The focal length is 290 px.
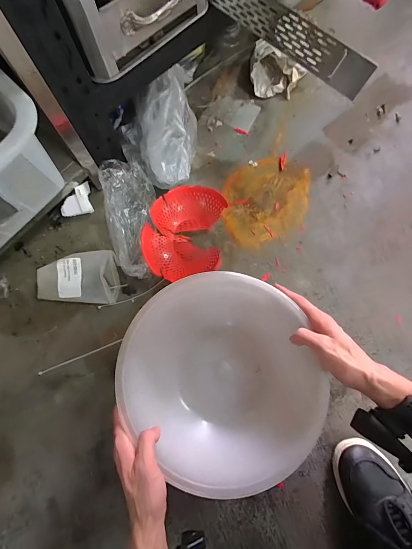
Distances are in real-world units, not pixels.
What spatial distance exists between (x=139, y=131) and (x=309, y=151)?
0.423m

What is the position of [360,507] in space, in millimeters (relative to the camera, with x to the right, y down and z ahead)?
(249, 374, 466)

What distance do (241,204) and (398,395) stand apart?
1.574 ft

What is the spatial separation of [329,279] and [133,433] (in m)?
0.480

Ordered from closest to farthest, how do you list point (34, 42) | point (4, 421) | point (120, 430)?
point (120, 430)
point (34, 42)
point (4, 421)

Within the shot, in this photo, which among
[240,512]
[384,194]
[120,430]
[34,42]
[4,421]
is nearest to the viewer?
[120,430]

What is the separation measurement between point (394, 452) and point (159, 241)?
0.528 m

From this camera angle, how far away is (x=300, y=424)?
41.9 cm

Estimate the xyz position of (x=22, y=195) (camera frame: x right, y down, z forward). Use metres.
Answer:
(-0.333, -0.143, 0.526)

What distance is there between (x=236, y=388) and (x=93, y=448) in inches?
12.05

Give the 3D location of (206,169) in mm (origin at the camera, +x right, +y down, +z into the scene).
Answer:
(1, -262, 721)

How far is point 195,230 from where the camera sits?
65.7 centimetres

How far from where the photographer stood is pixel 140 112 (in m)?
0.682

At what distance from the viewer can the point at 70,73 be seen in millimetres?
500

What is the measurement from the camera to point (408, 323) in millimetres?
590

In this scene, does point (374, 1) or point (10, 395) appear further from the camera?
point (10, 395)

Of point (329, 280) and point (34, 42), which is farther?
point (329, 280)

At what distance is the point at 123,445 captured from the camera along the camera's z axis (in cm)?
38.0

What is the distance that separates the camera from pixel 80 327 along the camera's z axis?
0.622 m

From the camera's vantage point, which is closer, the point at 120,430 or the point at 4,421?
the point at 120,430

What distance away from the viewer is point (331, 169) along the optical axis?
0.699 meters

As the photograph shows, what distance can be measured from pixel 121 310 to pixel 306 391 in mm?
395

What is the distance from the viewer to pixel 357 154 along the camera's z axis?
71.0 centimetres
